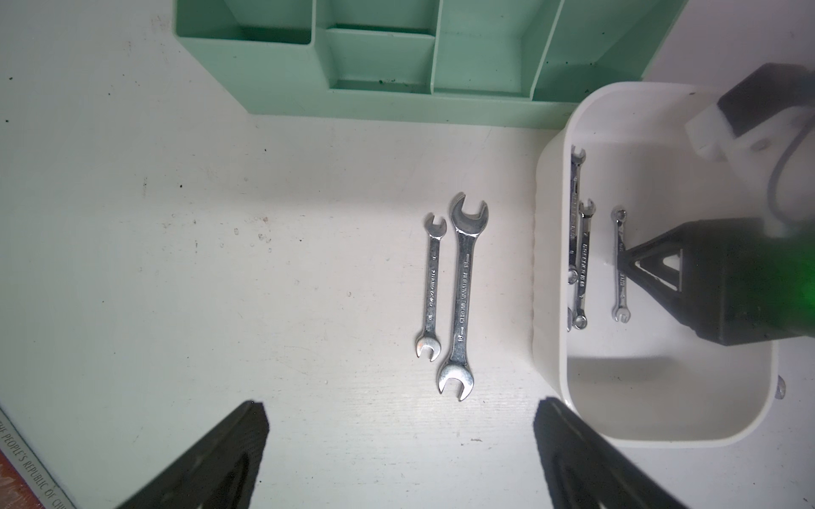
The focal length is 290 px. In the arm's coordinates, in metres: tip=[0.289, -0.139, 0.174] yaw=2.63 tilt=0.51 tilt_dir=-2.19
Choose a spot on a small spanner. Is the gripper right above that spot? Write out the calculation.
Small spanner: pixel (621, 313)
Spot straight below the gripper: (393, 316)
Offset right in the picture ≈ 0.213 m
Offset up in the picture ≈ 0.000 m
Picture right, in the arm's axes = (cos(yaw), sin(yaw)) = (cos(2.63), sin(2.63)) = (-0.872, 0.490)
Picture up, in the arm's axes = (-sin(yaw), cos(yaw)) = (-0.490, -0.872)
Move = offset right × picture right + offset up × picture up = 0.213 × (-0.872, 0.490) + 0.000 × (-0.490, -0.872) = (-0.186, 0.104) m
Target = tip + move = (0.289, -0.139) + (-0.186, 0.104) = (0.103, -0.035) m
Length of the move = √((-0.186)² + 0.104²) = 0.213 m
Lined up (within 0.02 m)? 0.213 ≥ 0.02, so no
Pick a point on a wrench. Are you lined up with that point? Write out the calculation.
Wrench: pixel (468, 225)
Spot straight below the gripper: (393, 316)
Offset right in the picture ≈ 0.068 m
Offset up in the picture ≈ 0.078 m
Picture right, in the arm's axes = (cos(yaw), sin(yaw)) = (cos(2.63), sin(2.63)) = (-0.872, 0.490)
Picture up, in the arm's axes = (-sin(yaw), cos(yaw)) = (-0.490, -0.872)
Move = offset right × picture right + offset up × picture up = 0.068 × (-0.872, 0.490) + 0.078 × (-0.490, -0.872) = (-0.098, -0.035) m
Target = tip + move = (0.289, -0.139) + (-0.098, -0.035) = (0.191, -0.174) m
Length of the move = √((-0.098)² + (-0.035)²) = 0.104 m
Lined up (within 0.02 m)? 0.104 ≥ 0.02, so no
